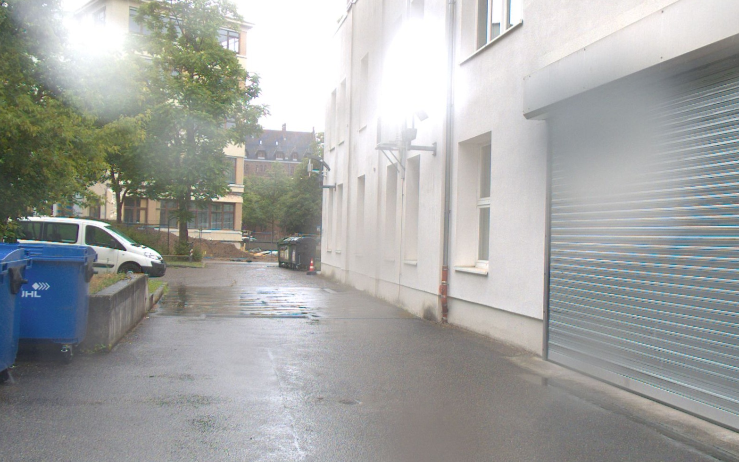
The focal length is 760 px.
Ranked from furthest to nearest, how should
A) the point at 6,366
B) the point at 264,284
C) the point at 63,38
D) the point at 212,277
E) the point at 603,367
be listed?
the point at 212,277
the point at 264,284
the point at 63,38
the point at 603,367
the point at 6,366

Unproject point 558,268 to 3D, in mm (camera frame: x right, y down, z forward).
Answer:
(2555, 483, 10331)

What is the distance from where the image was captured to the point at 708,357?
23.7 ft

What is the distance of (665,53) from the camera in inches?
292

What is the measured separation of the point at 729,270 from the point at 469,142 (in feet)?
25.2

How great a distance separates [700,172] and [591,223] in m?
2.05

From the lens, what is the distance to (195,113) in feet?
124

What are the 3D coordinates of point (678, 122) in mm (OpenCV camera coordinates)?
(3120, -1040, 7734)

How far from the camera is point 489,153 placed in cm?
1469

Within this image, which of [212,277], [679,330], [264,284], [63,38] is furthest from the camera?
[212,277]

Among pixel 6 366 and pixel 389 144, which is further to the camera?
pixel 389 144

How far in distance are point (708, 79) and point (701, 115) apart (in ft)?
1.06

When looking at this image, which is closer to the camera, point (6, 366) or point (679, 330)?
point (6, 366)

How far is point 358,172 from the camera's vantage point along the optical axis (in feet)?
77.1

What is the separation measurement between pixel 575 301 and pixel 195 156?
31.2 meters

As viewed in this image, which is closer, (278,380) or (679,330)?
(679,330)

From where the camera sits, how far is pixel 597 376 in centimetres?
919

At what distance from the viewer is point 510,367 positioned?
982 cm

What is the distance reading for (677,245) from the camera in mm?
7778

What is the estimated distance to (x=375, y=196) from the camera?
20.5 metres

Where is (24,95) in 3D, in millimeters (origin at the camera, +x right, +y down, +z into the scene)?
(-5916, -2212, 12940)

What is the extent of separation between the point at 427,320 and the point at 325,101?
663 inches

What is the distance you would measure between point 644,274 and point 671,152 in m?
1.30
